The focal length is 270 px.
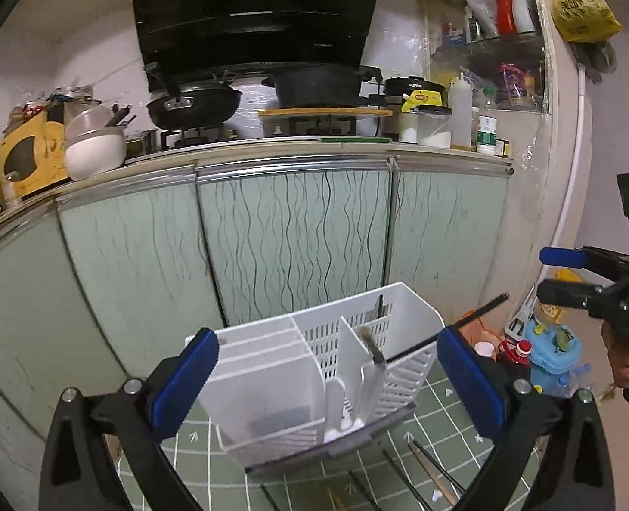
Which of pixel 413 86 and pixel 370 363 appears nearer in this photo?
pixel 370 363

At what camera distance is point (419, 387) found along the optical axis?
0.28m

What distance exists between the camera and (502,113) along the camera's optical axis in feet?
2.00

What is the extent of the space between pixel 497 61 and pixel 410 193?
0.69 m

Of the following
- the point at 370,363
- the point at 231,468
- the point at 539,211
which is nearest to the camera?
the point at 370,363

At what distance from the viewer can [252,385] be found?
193 mm

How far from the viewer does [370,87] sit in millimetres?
991

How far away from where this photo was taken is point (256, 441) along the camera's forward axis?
7.72 inches

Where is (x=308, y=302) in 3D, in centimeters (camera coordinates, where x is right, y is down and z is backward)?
(-1.8, 12.8, -71.2)

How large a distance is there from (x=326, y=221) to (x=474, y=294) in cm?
62.3

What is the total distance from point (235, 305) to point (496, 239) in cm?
84.7

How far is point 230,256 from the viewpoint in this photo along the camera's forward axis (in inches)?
24.25

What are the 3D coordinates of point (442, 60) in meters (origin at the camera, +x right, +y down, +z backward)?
(0.565, -0.890, -0.855)

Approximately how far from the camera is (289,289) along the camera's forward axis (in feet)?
2.25

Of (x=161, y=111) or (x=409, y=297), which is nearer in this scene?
(x=409, y=297)

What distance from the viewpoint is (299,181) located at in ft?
1.87

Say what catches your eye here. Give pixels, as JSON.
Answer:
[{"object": "white utensil holder", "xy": [318, 359]}]

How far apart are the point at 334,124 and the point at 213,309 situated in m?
0.70
